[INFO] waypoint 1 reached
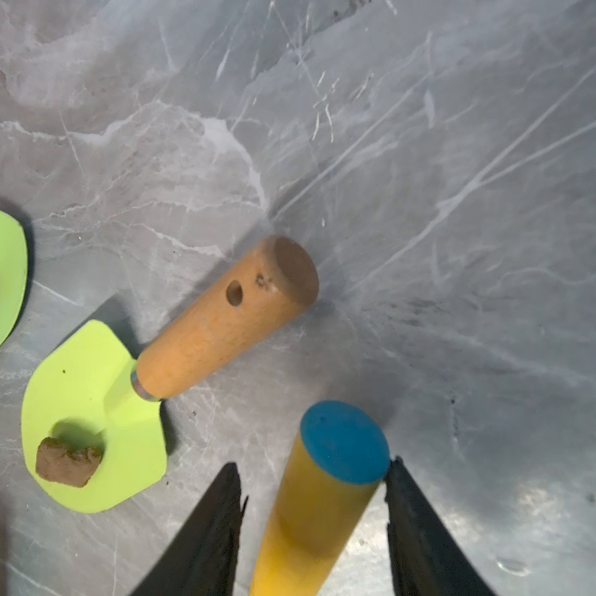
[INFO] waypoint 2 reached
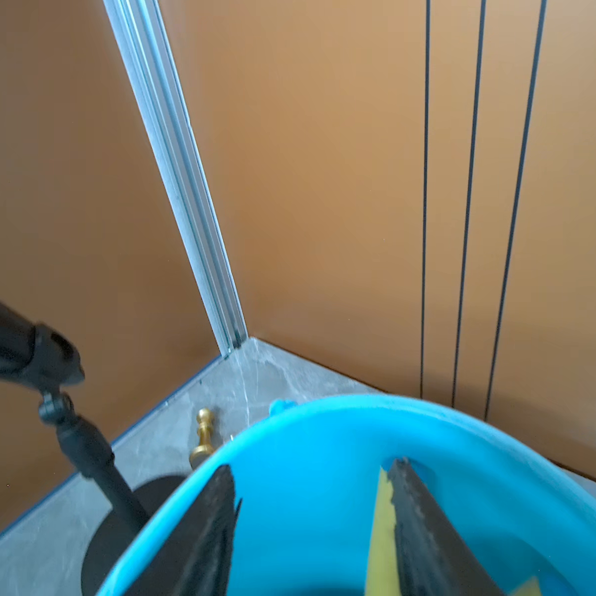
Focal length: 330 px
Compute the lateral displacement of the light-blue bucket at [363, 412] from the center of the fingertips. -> 2.7 cm to the right
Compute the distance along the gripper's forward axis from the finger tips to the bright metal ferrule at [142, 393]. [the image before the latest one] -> 3.6 cm
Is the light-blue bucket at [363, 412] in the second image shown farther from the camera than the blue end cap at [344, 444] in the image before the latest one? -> Yes
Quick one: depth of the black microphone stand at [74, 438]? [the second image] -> 23.9 cm
